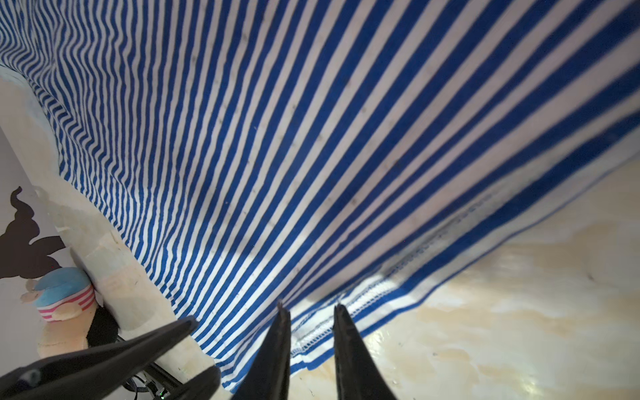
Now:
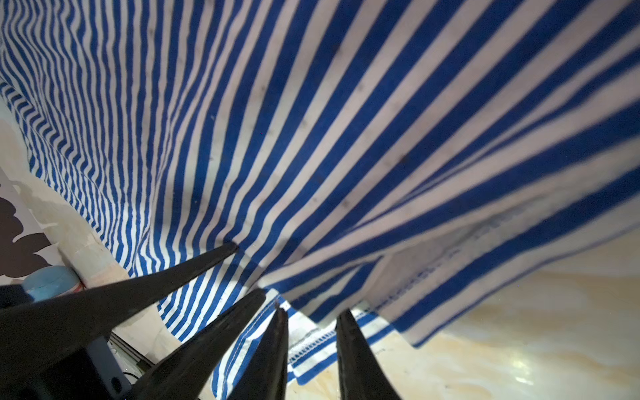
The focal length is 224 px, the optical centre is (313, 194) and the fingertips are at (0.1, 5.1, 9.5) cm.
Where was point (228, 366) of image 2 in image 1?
[239, 358]
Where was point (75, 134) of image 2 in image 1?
[110, 141]
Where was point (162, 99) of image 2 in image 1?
[197, 111]
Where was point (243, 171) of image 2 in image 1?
[268, 179]
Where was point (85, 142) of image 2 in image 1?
[119, 147]
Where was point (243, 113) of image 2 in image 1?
[277, 125]
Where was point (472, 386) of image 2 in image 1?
[454, 350]
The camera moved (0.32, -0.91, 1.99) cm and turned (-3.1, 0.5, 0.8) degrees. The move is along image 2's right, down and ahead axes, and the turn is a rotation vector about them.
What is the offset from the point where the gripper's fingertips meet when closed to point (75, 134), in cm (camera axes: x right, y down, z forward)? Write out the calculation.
Match in image 1: (110, 141)
Lens distortion: small
With the camera's turn undone = (110, 141) rotated by (3.1, -0.5, -0.8) degrees = (103, 130)
Shift in x = 103 - 75 = 28 px
Pixels from centre = 103 - 313 = -210 px
Depth = (focal length * move right - pixels from centre * move ahead) / shift = (224 * 0.32 - (-210) * 1.99) / 28 = (71.68 - (-417.9)) / 28 = 489.58 / 28 = 17.5 cm
Right of the camera: about -18.6 cm
Down from the camera: about -4.3 cm
From the fingertips = (right, down, depth) - fingertips = (-18.6, -4.3, 17.5) - (0.1, 5.1, 9.5) = (-18.7, -9.4, 8.0) cm
Would the fingertips close on that exact spot? no
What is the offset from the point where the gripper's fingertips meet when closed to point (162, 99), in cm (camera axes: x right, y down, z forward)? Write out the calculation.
Match in image 1: (197, 111)
Lens distortion: small
With the camera's turn undone = (197, 111) rotated by (3.1, -0.5, -0.8) degrees = (191, 98)
Shift in x = 191 - 162 = 29 px
Pixels from centre = 191 - 313 = -122 px
Depth = (focal length * move right - pixels from centre * move ahead) / shift = (224 * 0.32 - (-122) * 1.99) / 29 = (71.68 - (-242.78)) / 29 = 314.46 / 29 = 10.8 cm
Right of the camera: about -7.2 cm
Down from the camera: about -4.3 cm
From the fingertips = (right, down, depth) - fingertips = (-7.2, -4.3, 10.8) - (0.1, 5.1, 9.5) = (-7.3, -9.4, 1.3) cm
Would the fingertips close on that exact spot? no
